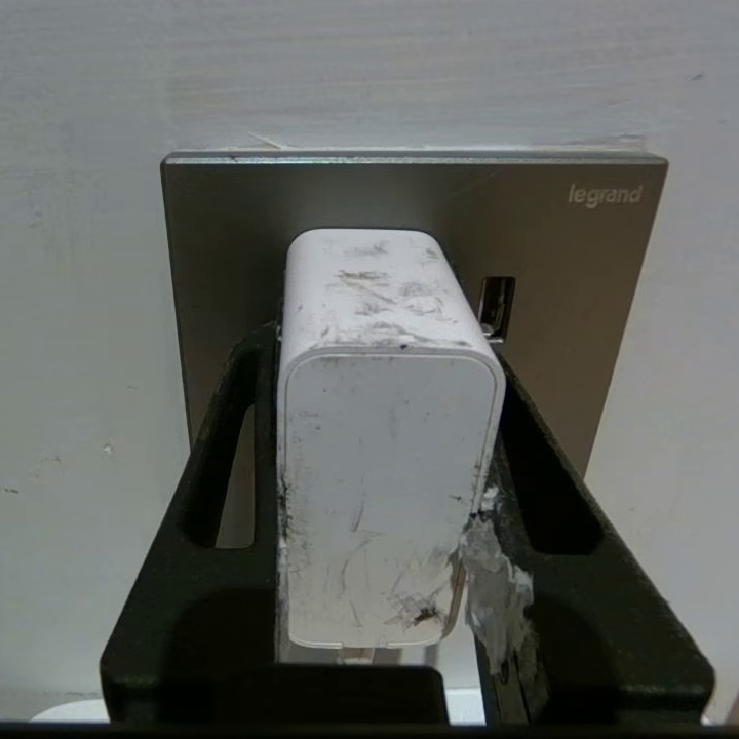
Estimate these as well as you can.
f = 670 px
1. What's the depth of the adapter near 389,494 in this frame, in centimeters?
About 9.8 cm.
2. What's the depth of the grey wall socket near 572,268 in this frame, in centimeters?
About 12.4 cm.
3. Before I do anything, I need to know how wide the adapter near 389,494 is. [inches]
That'd be about 1.2 in.
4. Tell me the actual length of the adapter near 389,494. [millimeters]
Estimated 72 mm.
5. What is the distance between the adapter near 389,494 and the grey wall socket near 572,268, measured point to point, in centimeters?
Straight line: 5.9 cm.
